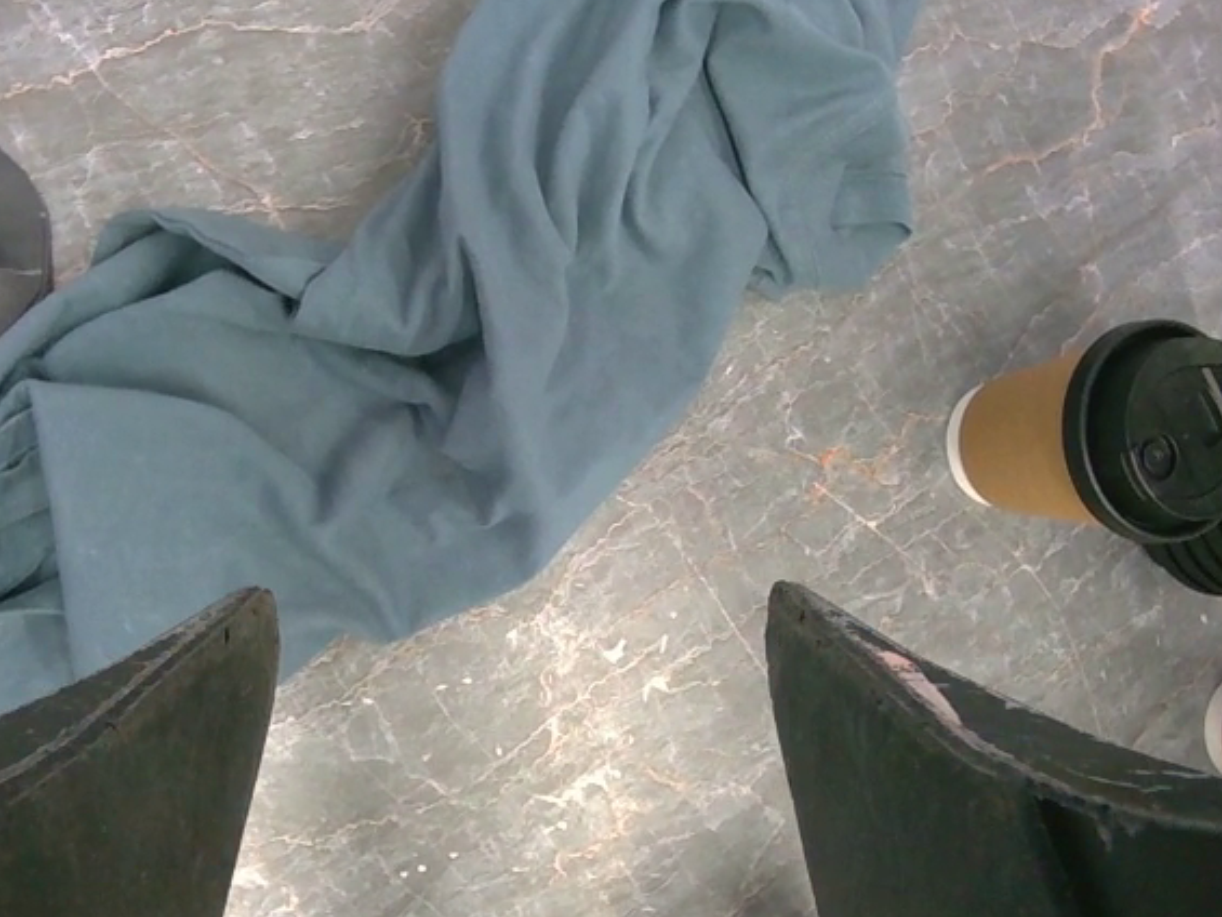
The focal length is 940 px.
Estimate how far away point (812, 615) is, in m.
0.125
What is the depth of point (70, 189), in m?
0.347
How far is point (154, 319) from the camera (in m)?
0.326
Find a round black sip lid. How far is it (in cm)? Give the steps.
Location: (1166, 409)
Edges: (1169, 321), (1169, 541)
Apparent size = 541 - 321 = 220 px
Actual size ≈ 8.7 cm
Depth = focal length × actual size / apparent size = 940 × 8.7 / 220 = 37.2 cm
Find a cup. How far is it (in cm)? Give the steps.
Location: (1117, 440)
Edges: (1089, 523), (1137, 323)
Apparent size = √((1137 - 1089)² + (523 - 323)²) = 206 px
Actual size ≈ 8.1 cm
Depth = focal length × actual size / apparent size = 940 × 8.1 / 206 = 37.0 cm
